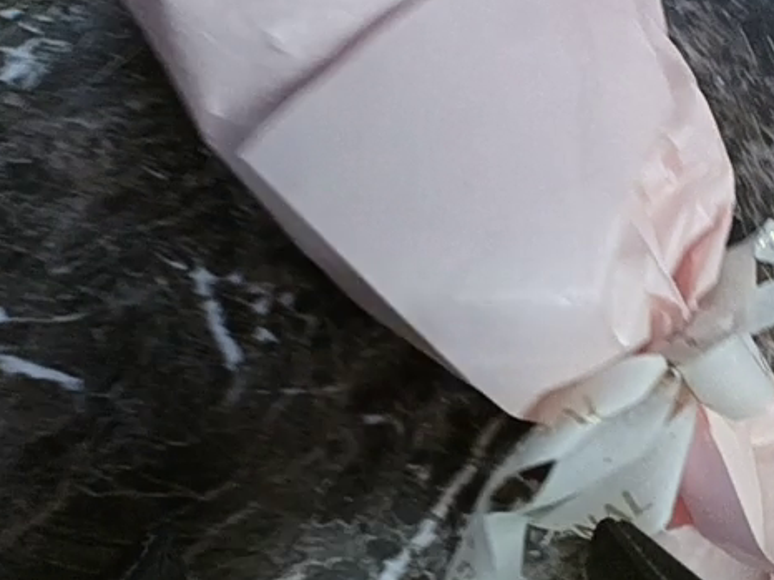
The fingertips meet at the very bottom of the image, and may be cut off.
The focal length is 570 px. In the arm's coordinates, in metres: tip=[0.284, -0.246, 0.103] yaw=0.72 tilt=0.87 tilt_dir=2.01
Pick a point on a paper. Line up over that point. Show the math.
Paper: pixel (474, 158)
Spot straight below the gripper: (299, 527)
Offset right in the picture ≈ 0.029 m
Offset up in the picture ≈ 0.095 m
Picture right, in the arm's axes = (cos(yaw), sin(yaw)) = (cos(0.72), sin(0.72)) = (0.752, 0.659)
Picture up, in the arm's axes = (-sin(yaw), cos(yaw)) = (-0.659, 0.752)
Move = offset right × picture right + offset up × picture up = 0.029 × (0.752, 0.659) + 0.095 × (-0.659, 0.752) = (-0.041, 0.091) m
New position = tip + move = (0.284, -0.246) + (-0.041, 0.091) = (0.243, -0.155) m
Distance to move = √((-0.041)² + 0.091²) = 0.100 m
Lined up already (within 0.02 m)? 0.100 ≥ 0.02, so no
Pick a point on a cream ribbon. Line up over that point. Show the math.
Cream ribbon: pixel (615, 432)
Spot straight below the gripper: (299, 527)
Offset right in the picture ≈ 0.084 m
Offset up in the picture ≈ 0.026 m
Picture right, in the arm's axes = (cos(yaw), sin(yaw)) = (cos(0.72), sin(0.72)) = (0.752, 0.659)
Picture up, in the arm's axes = (-sin(yaw), cos(yaw)) = (-0.659, 0.752)
Move = offset right × picture right + offset up × picture up = 0.084 × (0.752, 0.659) + 0.026 × (-0.659, 0.752) = (0.046, 0.075) m
New position = tip + move = (0.284, -0.246) + (0.046, 0.075) = (0.330, -0.171) m
Distance to move = √(0.046² + 0.075²) = 0.088 m
Lined up already (within 0.02 m)? 0.088 ≥ 0.02, so no
